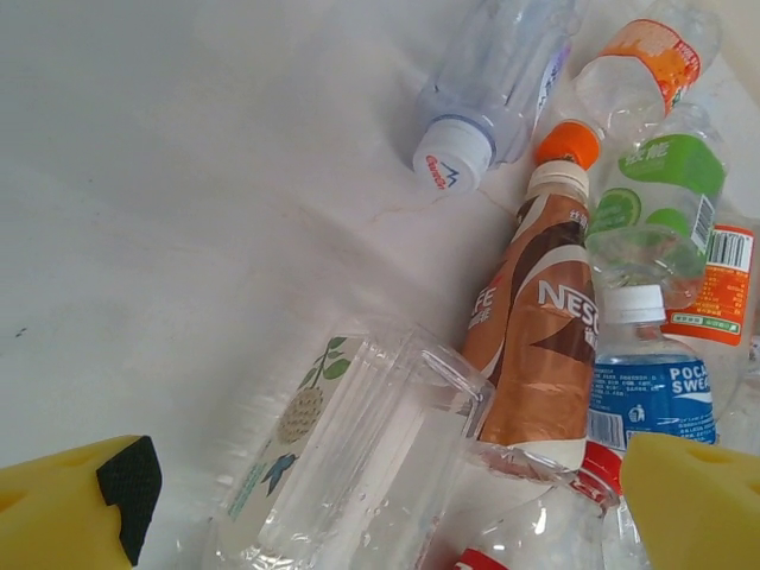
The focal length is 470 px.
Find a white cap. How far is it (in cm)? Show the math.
Position in the image: (455, 153)
Edge pixels: (437, 188), (469, 124)
Size in pixels = sqrt((469 - 437)^2 + (188 - 124)^2) = 72 px
True size ≈ 3.1 cm
Depth = focal length * true size / size in pixels = 470 * 3.1 / 72 = 20.2 cm
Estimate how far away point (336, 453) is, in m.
0.146
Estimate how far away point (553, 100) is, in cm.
29.4
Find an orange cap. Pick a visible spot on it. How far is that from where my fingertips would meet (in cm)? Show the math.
Where the fingertips would meet: at (388, 458), depth ≈ 9.4 cm
Orange cap: at (571, 141), depth ≈ 25.8 cm
Forward = object depth - fingertip depth = 25.8 - 9.4 = 16.4 cm
Right of the fingertips ≈ 10.5 cm
Down from the fingertips ≈ -11.4 cm
Straight-line distance = sqrt(forward^2 + right^2 + down^2) = sqrt(16.4^2 + 10.5^2 + (-11.4)^2) = 22.6 cm
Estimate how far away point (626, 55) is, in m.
0.271
